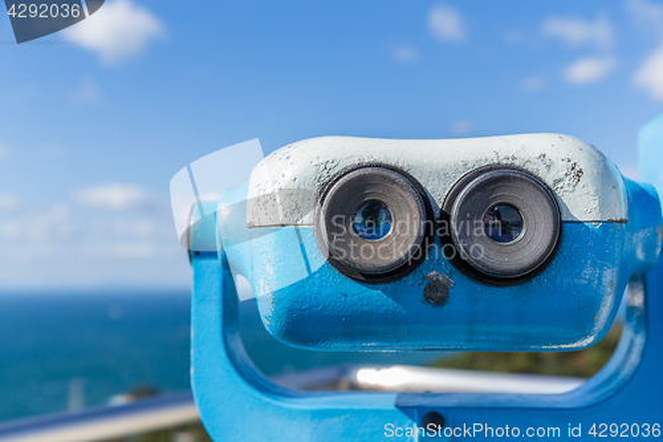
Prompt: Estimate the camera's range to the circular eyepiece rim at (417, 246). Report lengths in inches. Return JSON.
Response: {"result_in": 12.4}

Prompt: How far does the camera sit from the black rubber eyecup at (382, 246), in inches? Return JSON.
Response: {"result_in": 12.5}

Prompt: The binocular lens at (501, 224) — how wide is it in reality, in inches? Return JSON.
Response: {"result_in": 2.4}

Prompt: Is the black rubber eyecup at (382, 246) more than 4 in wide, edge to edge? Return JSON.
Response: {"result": false}

